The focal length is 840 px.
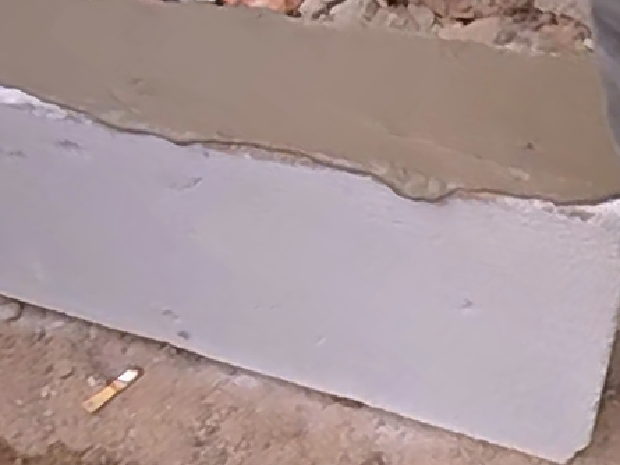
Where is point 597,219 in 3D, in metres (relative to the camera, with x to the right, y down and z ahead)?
(0.110, -0.005, 0.327)

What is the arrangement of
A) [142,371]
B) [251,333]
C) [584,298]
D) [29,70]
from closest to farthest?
[584,298], [29,70], [251,333], [142,371]

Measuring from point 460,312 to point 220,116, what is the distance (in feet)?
0.478

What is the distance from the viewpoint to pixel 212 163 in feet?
1.282

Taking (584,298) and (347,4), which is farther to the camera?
(347,4)

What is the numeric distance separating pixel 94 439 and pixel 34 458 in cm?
4.0

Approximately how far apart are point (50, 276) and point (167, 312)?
0.274ft

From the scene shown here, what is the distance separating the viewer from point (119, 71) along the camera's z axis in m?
0.413

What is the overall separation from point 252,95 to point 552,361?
0.187m

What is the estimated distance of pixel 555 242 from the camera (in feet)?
1.121

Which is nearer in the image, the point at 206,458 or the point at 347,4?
the point at 206,458

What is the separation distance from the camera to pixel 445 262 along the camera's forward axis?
1.245ft

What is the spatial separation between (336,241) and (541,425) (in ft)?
0.491

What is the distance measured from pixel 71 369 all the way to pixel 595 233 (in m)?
0.358

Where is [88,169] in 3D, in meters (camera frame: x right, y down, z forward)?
(-0.115, -0.033, 0.434)

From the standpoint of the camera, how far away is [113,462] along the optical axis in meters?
0.515

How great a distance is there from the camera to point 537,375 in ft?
1.354

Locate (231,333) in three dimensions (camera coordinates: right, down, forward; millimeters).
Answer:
(-47, 60, 503)

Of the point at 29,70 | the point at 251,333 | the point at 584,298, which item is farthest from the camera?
the point at 251,333

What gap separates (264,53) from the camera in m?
0.413

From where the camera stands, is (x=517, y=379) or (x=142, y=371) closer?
(x=517, y=379)

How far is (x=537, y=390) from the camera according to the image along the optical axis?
42.2 centimetres

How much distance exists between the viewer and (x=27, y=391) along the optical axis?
548 millimetres
